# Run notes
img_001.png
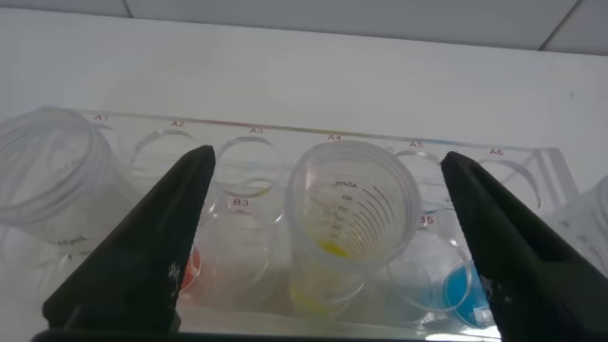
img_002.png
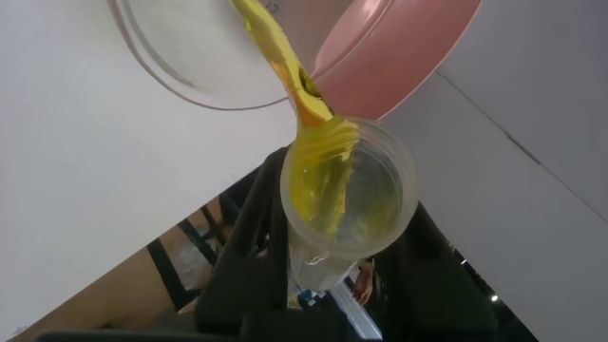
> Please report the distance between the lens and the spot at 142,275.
77.1 inches from the camera.
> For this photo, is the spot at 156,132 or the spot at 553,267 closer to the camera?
The spot at 156,132 sits closer.
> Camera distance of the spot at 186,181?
Roughly 11.8 inches.
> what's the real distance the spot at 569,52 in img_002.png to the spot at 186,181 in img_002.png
roughly 13.5 inches
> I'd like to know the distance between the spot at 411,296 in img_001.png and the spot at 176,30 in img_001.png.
Best guess: 11.5 inches.
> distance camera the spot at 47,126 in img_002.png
It's roughly 6.7 inches from the lens.
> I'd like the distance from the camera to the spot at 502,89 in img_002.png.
12.5 inches from the camera.
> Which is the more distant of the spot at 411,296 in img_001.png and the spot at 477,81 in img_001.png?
That's the spot at 477,81 in img_001.png.
